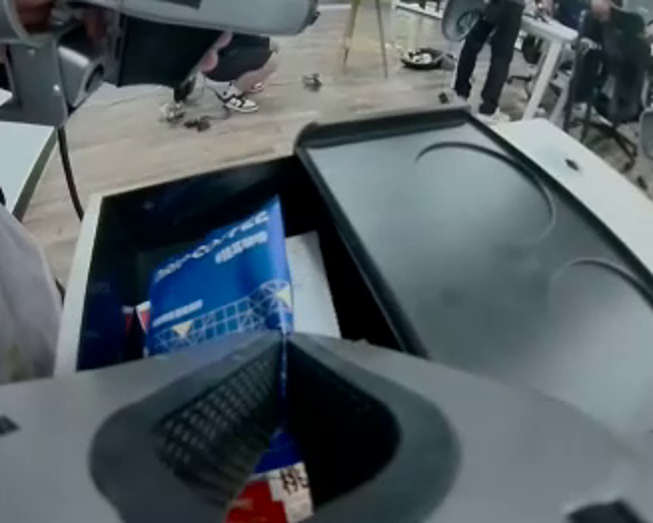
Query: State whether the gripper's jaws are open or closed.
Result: Closed, pinching a blue packet
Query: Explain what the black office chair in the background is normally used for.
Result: It is used for sitting on, usually at a desk.
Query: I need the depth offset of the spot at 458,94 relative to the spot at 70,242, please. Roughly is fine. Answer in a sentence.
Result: The camera's distance to the spot at 458,94 is greater than its distance to the spot at 70,242 by 0.9m.
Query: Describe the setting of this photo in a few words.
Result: An indoor workspace with a wood-look floor
